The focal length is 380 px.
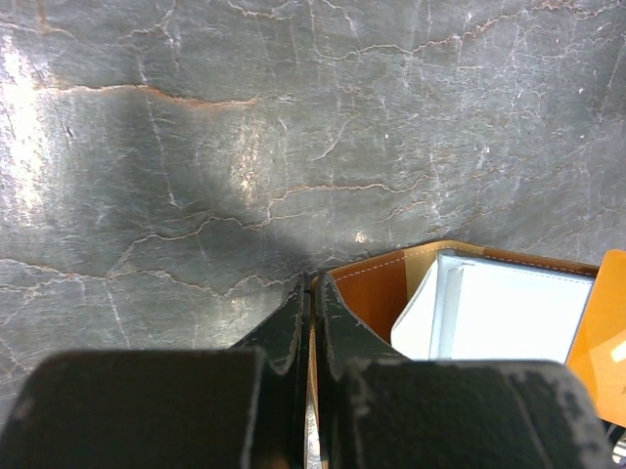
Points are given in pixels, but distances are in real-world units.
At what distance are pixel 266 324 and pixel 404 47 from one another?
11.0cm

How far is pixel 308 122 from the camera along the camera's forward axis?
0.133m

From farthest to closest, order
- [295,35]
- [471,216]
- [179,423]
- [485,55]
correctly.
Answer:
[471,216] → [485,55] → [295,35] → [179,423]

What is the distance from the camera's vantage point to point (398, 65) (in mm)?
140

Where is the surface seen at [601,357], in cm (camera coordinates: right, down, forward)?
(11.8, 5.1, 15.9)

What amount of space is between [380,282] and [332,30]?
100 mm

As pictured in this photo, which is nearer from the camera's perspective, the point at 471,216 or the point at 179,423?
the point at 179,423

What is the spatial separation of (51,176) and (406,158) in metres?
0.123

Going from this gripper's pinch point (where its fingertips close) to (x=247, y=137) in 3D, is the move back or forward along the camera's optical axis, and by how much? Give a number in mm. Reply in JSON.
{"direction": "back", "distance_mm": 24}

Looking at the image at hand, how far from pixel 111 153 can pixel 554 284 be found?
175mm

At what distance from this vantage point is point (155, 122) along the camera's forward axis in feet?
0.367

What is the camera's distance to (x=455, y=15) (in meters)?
0.143

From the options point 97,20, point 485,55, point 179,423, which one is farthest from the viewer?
point 485,55

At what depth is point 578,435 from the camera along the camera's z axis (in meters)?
0.030

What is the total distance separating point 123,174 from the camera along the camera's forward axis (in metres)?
0.113

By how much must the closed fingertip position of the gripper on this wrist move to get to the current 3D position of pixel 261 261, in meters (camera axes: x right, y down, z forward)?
(-0.019, -0.010, -0.005)

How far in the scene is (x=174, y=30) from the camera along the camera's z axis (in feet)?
0.347

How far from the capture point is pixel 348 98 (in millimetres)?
136

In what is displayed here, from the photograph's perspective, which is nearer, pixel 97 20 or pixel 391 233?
pixel 97 20

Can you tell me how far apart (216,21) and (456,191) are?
121 millimetres

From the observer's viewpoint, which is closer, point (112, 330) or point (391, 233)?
point (112, 330)

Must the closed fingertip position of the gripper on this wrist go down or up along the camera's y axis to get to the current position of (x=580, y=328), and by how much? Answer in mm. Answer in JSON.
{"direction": "down", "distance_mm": 20}

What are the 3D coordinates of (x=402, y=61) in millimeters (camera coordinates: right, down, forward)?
(31, -64, 140)

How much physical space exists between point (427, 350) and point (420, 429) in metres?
0.172

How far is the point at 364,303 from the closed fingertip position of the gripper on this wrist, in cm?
2.9

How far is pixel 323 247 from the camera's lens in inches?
6.08

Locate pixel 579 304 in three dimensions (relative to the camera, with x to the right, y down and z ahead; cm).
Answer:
(11.1, 2.9, 16.2)
